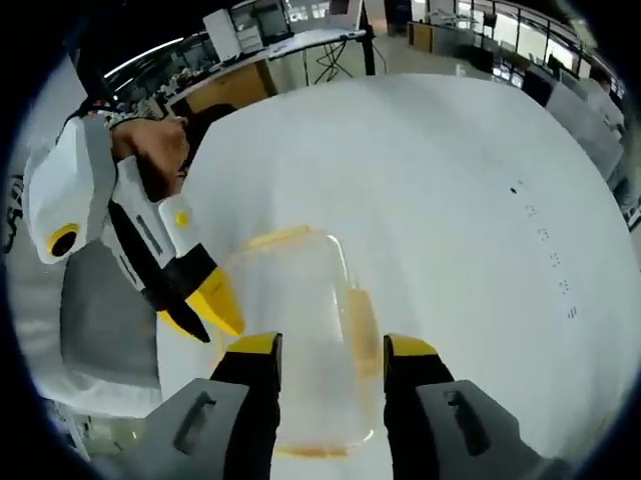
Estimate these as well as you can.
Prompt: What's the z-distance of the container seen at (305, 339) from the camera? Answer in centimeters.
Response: 19.9 centimeters.

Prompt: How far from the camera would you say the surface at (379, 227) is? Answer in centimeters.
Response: 24.0 centimeters.

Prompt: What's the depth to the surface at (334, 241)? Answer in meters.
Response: 0.243 meters.

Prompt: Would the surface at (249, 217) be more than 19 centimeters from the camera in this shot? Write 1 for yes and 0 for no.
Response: 1

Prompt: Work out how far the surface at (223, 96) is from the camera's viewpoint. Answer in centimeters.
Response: 136.4 centimeters.

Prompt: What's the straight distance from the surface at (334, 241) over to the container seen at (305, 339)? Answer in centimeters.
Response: 11.3 centimeters.

